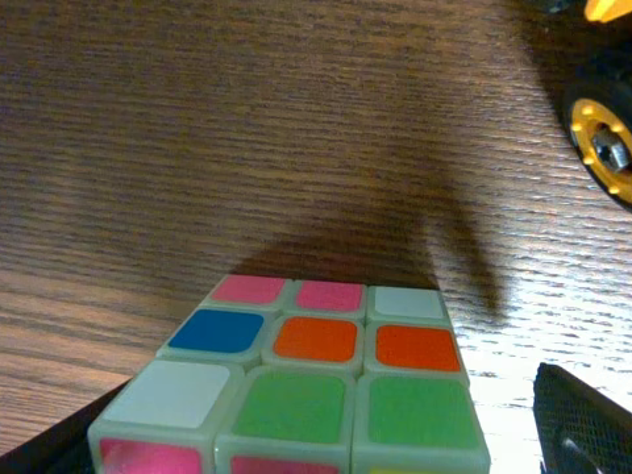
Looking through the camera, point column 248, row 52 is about 97 mm away.
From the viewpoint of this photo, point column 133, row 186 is 111 mm away.
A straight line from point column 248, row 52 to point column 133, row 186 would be 44 mm long.
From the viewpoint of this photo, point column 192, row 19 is 97 mm away.
